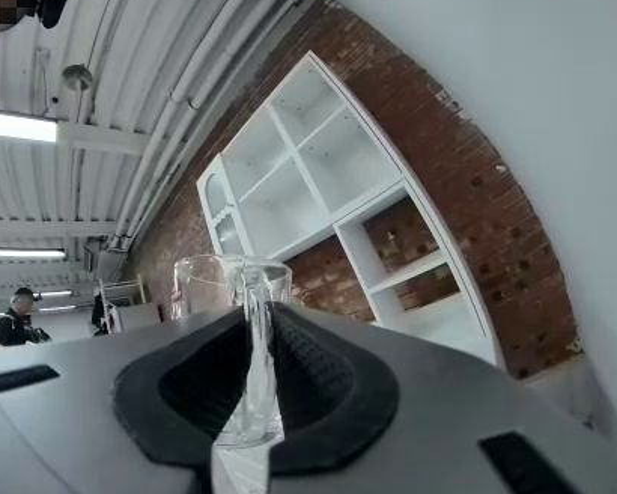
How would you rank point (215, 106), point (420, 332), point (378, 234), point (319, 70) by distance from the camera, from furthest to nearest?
point (215, 106) → point (378, 234) → point (420, 332) → point (319, 70)

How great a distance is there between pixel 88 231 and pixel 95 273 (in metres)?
1.773

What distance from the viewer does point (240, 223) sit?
106.6 cm

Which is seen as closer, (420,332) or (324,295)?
(420,332)

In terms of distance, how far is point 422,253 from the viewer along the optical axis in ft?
3.101

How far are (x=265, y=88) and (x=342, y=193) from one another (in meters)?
1.007

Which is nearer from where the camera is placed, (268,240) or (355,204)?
(355,204)

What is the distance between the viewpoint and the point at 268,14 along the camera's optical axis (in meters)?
0.927

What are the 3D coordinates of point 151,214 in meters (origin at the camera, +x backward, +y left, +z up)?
(-2.580, 2.100, 0.355)

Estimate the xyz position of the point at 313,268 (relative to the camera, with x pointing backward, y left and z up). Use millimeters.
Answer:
(-1261, -29, -118)

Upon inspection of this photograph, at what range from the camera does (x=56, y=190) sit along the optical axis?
66.34 inches

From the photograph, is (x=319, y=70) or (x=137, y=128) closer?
(x=319, y=70)

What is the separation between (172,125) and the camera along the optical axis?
1487 millimetres

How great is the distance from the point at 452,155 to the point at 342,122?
46.4cm

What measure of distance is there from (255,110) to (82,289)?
589.6 centimetres

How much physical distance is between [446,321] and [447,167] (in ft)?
1.913

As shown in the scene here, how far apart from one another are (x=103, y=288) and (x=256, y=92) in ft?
10.949

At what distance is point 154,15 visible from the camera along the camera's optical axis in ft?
2.582

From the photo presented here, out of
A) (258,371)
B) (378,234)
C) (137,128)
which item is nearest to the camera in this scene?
(258,371)

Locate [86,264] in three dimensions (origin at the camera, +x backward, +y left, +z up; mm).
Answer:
(-3225, 4213, -601)

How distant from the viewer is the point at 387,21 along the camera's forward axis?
661 mm

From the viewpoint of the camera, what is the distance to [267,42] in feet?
3.952

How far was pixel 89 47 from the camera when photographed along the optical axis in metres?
0.710
